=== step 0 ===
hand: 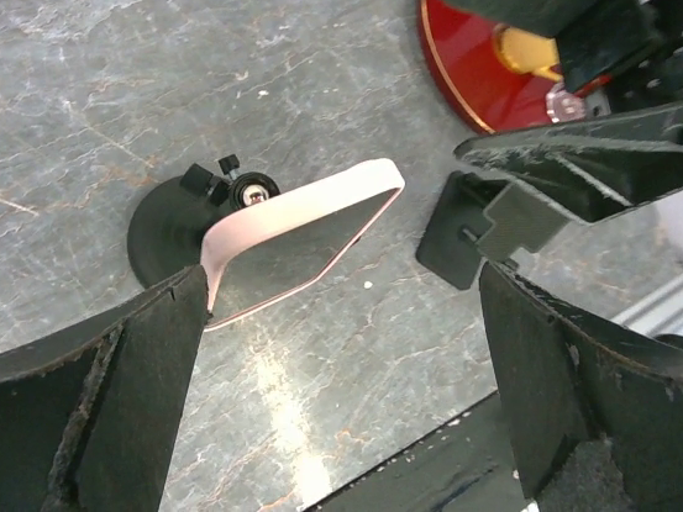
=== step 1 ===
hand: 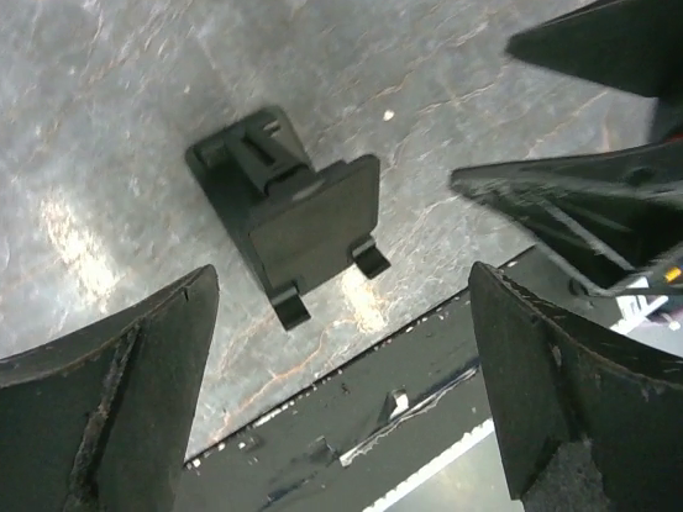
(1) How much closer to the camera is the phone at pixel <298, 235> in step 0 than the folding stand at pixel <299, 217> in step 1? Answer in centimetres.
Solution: 3.8 cm.
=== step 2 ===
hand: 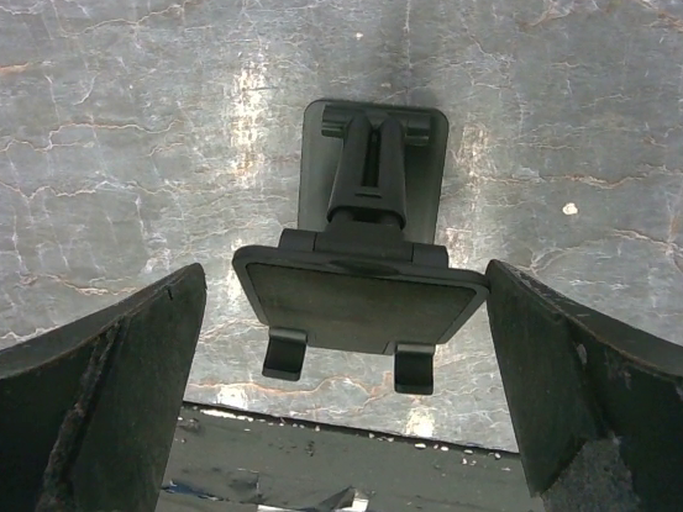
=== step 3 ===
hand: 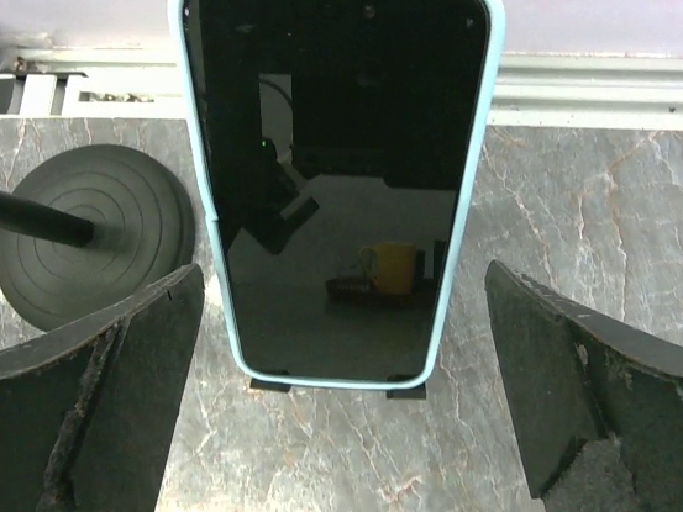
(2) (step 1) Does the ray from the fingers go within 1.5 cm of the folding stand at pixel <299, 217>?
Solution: No.
